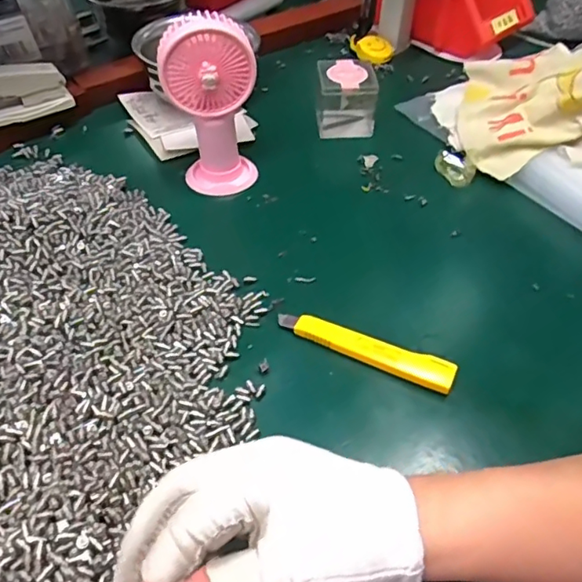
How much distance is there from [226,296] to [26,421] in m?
0.159

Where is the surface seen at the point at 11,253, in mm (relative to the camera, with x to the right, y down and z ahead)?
(-213, -28, 423)

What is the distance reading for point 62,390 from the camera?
0.354 metres

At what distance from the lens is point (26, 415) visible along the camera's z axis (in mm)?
339

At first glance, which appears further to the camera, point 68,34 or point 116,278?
point 68,34

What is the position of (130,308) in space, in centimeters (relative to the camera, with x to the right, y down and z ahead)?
(-11.8, 1.3, 40.8)

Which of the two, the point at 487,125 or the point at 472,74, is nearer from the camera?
the point at 487,125

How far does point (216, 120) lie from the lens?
47.4 cm

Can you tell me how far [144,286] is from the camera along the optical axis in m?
0.420

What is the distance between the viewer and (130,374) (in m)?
0.369

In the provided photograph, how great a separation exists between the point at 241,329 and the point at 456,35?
47.1cm

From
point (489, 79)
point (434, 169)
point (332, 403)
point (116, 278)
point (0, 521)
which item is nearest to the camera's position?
point (0, 521)

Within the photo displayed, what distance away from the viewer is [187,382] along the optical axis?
367 mm

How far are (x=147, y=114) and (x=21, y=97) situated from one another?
0.120m

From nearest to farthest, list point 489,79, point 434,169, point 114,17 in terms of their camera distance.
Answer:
point 434,169 → point 489,79 → point 114,17

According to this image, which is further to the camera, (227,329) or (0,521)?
(227,329)

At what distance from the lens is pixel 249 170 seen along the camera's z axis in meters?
0.528

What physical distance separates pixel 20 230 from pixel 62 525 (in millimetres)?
240

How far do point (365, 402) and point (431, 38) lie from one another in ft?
1.645

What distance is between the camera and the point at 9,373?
36.2cm

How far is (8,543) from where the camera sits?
29.0 centimetres

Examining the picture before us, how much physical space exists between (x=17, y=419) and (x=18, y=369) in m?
0.038

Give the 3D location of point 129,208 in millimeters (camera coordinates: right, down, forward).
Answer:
(-140, -72, 481)
